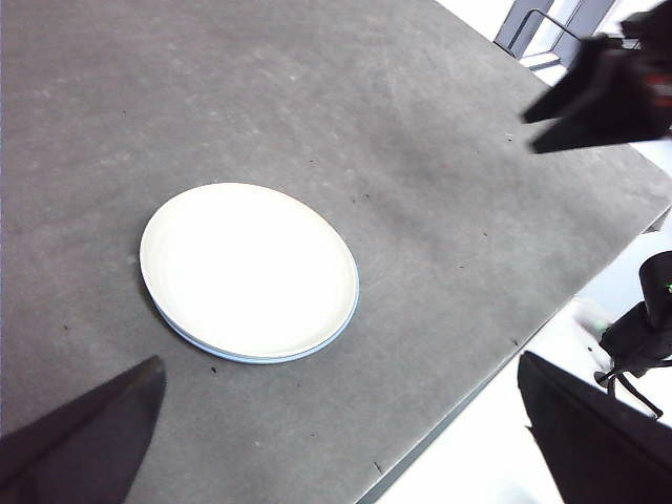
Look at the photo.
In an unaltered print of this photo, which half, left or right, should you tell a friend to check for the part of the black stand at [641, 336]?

right

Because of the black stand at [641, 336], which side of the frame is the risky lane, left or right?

right

